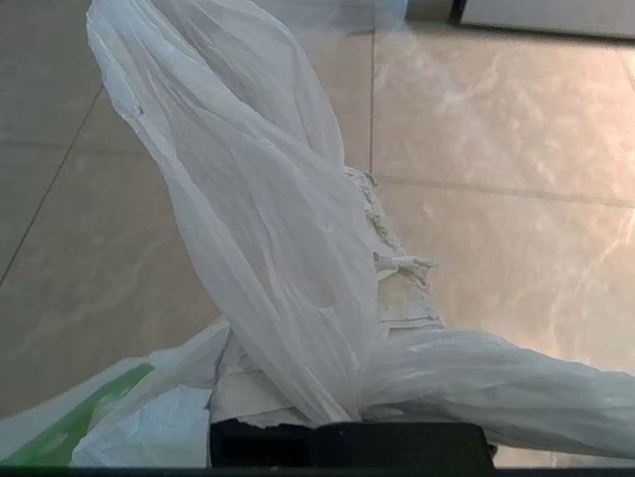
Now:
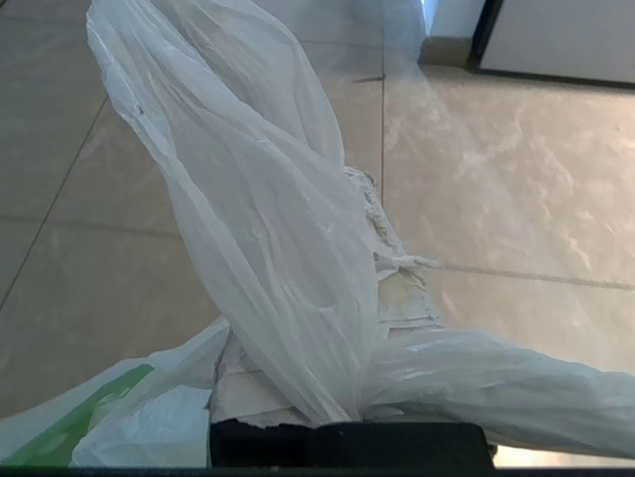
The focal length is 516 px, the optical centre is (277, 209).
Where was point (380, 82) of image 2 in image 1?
[370, 35]
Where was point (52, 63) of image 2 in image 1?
[71, 19]
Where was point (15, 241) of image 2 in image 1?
[45, 164]
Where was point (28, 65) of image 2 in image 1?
[49, 21]
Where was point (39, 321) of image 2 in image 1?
[69, 226]
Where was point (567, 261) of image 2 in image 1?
[534, 179]
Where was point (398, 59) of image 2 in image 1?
[386, 16]
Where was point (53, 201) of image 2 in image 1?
[77, 132]
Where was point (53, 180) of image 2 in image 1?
[77, 115]
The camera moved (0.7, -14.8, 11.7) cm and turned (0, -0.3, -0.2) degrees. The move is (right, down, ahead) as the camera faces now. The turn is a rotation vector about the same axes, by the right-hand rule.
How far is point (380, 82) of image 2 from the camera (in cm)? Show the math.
Same point in image 1: (370, 35)
Lens distortion: small
With the camera's turn undone = (370, 35) rotated by (0, 0.3, 0.2) degrees = (373, 35)
Disparity in y = 35 - 82 = -47 px
Pixels from centre = 35 - 209 = -174 px
Depth = (focal length · move down - pixels from centre · move ahead) / disparity = (516 · (-14.8) - (-174) · 11.7) / (-47) = (-7636.8 - (-2035.8)) / (-47) = -5601 / (-47) = 119.2 cm
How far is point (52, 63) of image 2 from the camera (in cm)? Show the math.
Same point in image 1: (71, 19)
Lens distortion: small
With the camera's turn undone = (71, 19) rotated by (0, 0.3, 0.2) degrees = (75, 19)
Disparity in y = 19 - 63 = -44 px
Pixels from centre = 19 - 209 = -190 px
Depth = (focal length · move down - pixels from centre · move ahead) / disparity = (516 · (-14.8) - (-190) · 11.7) / (-44) = (-7636.8 - (-2223)) / (-44) = -5413.8 / (-44) = 123.0 cm
